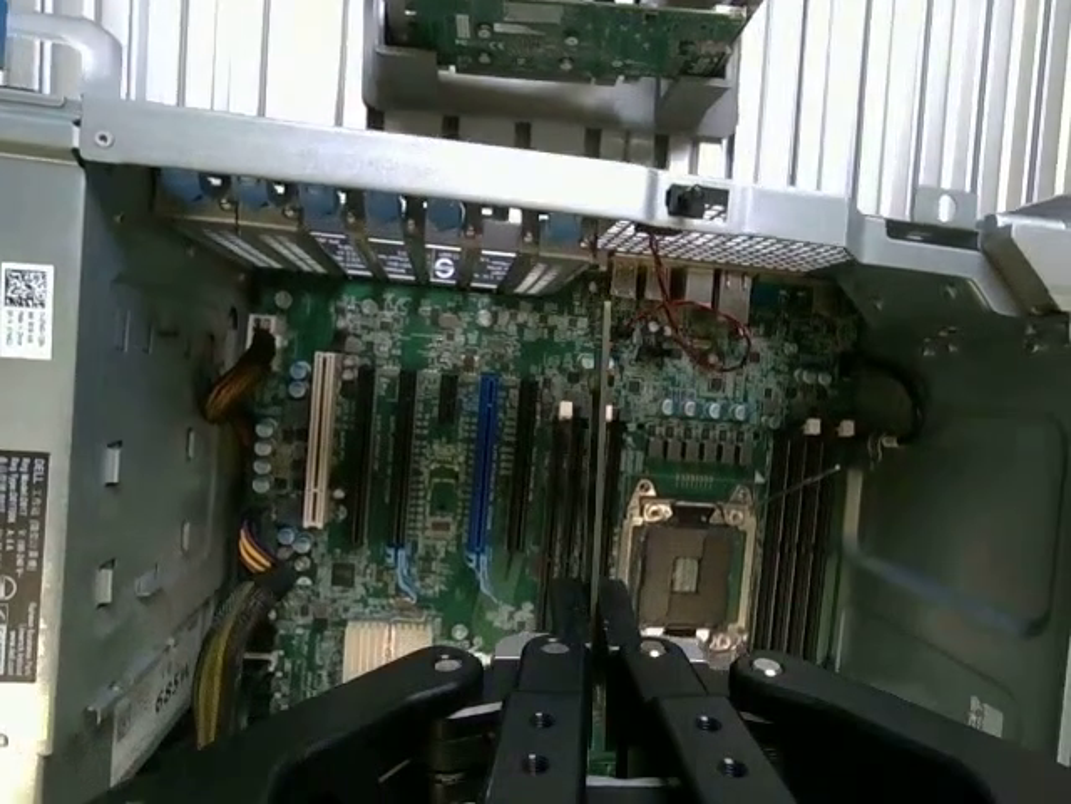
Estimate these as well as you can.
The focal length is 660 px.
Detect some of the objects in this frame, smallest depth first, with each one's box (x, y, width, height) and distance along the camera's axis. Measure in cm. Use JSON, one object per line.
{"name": "metal computer case", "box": [0, 47, 1071, 754], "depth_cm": 29.8}
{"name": "green circuit board", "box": [400, 0, 358, 84], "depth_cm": 30.7}
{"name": "green motherboard", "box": [246, 275, 609, 434], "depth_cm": 34.1}

